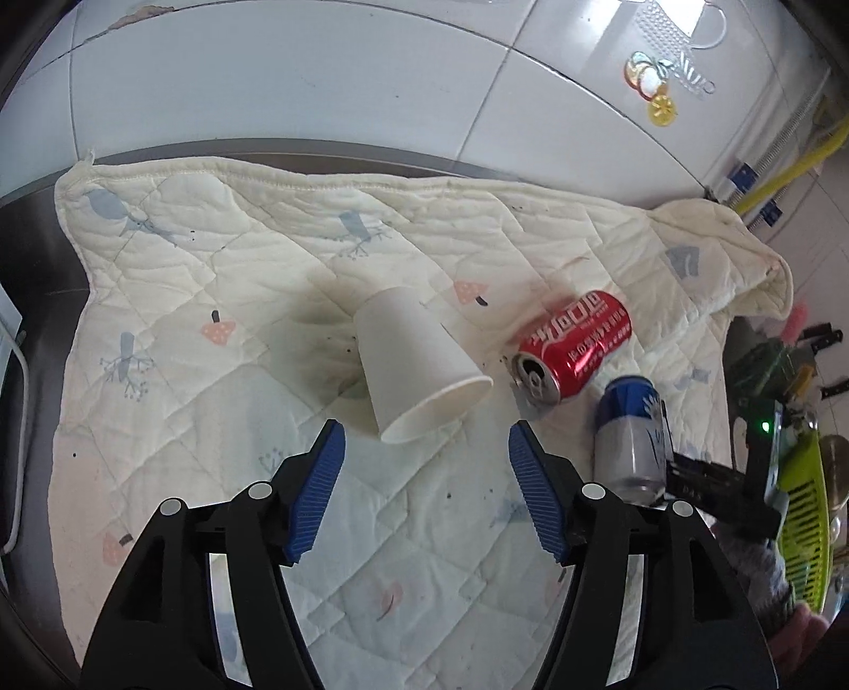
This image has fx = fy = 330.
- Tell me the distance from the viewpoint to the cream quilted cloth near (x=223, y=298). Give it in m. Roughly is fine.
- 0.21 metres, roughly.
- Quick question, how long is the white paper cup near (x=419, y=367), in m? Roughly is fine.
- 0.10 metres.
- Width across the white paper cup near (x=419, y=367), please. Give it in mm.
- 60 millimetres wide.
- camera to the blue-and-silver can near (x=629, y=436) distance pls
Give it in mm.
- Roughly 220 millimetres from the viewpoint.
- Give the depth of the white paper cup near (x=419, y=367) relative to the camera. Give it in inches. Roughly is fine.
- Depth: 7 inches.
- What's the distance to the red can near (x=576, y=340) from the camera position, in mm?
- About 232 millimetres.
